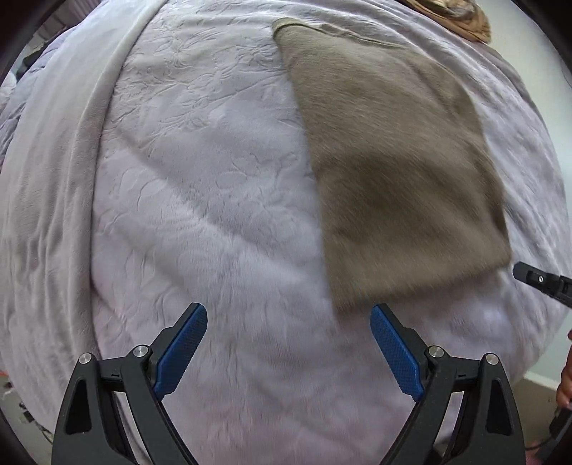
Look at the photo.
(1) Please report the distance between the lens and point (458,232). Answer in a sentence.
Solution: The depth of point (458,232) is 14.5 centimeters.
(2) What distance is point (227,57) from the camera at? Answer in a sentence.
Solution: The estimated depth of point (227,57) from the camera is 17.9 centimeters.
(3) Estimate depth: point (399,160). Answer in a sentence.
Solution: From the lens, point (399,160) is about 14.2 centimeters away.
